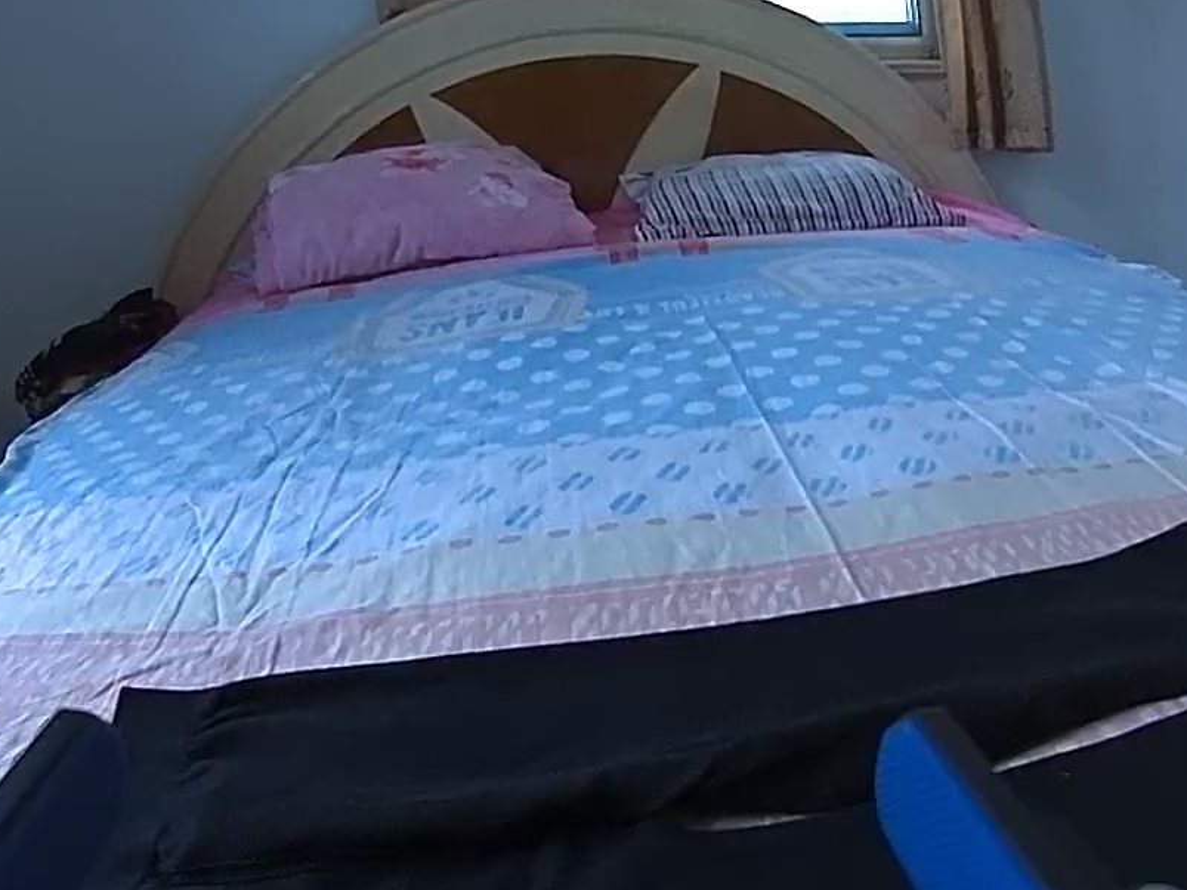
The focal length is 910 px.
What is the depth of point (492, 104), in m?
1.86
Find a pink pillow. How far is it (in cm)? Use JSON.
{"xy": [370, 213], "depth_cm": 153.3}
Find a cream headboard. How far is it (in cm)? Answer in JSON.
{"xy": [608, 74], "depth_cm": 182.5}
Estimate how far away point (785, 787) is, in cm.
34.6
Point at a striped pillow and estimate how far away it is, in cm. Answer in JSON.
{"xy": [772, 194], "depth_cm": 161.5}
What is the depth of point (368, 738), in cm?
42.3
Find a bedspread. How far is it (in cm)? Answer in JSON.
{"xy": [583, 441], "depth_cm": 75.8}
